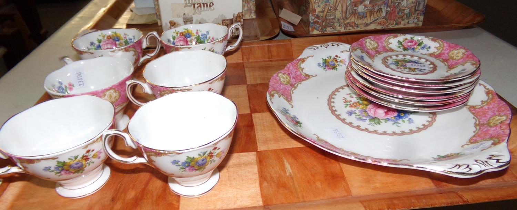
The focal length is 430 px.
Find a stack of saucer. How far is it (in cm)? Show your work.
Position in the image: (412, 71)
Edge pixels: (348, 65), (478, 78)
Size in the image = √((478 − 348)² + (78 − 65)²) = 131 px
Physical size ≈ 14.8 cm
Distance from the camera = focal length × physical size / size in the image = 430 × 14.8 / 131 = 48.6 cm
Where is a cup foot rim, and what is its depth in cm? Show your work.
Position in the image: (87, 188)
Edge pixels: (59, 195), (110, 173)
Size in the image = √((110 − 59)² + (195 − 173)²) = 56 px
Physical size ≈ 5.1 cm
Distance from the camera = focal length × physical size / size in the image = 430 × 5.1 / 56 = 39.2 cm
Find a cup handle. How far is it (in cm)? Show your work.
Position in the image: (127, 143)
Edge pixels: (103, 133), (148, 164)
Size in the image = √((148 − 103)² + (164 − 133)²) = 55 px
Physical size ≈ 4.6 cm
Distance from the camera = focal length × physical size / size in the image = 430 × 4.6 / 55 = 36.0 cm
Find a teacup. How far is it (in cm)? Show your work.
Position in the image: (181, 139)
Edge pixels: (106, 149), (233, 130)
Size in the image = √((233 − 106)² + (149 − 130)²) = 128 px
Physical size ≈ 12.5 cm
Distance from the camera = focal length × physical size / size in the image = 430 × 12.5 / 128 = 42.0 cm
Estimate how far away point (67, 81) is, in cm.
49.7
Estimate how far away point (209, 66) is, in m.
0.525
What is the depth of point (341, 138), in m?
0.442
